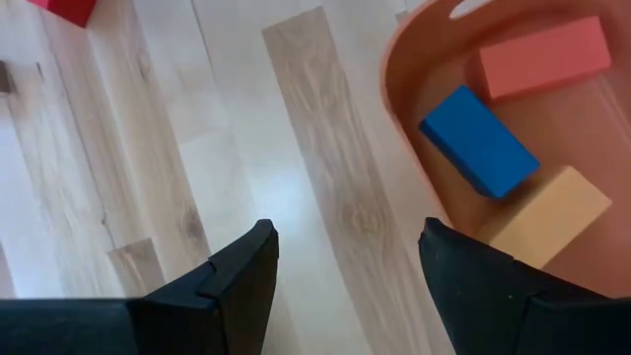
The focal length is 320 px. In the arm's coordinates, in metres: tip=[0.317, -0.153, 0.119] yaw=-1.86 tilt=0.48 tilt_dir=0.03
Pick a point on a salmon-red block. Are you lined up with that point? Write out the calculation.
Salmon-red block: pixel (541, 57)
Going straight down, the gripper lands at: (360, 225)
Error right in the picture ~ 0.099 m
Error up in the picture ~ 0.091 m
Picture right, in the arm's axes = (cos(yaw), sin(yaw)) = (cos(-1.86), sin(-1.86)) = (-0.285, -0.958)
Picture up, in the arm's axes = (-sin(yaw), cos(yaw)) = (0.958, -0.285)
Move = error right * picture right + error up * picture up = 0.099 * (-0.285, -0.958) + 0.091 * (0.958, -0.285) = (0.059, -0.121) m
Goal = tip + move = (0.317, -0.153) + (0.059, -0.121) = (0.376, -0.274) m
Distance to move = sqrt(0.059**2 + (-0.121)**2) = 0.135 m
Lined up (within 0.02 m)? 0.135 >= 0.02, so no
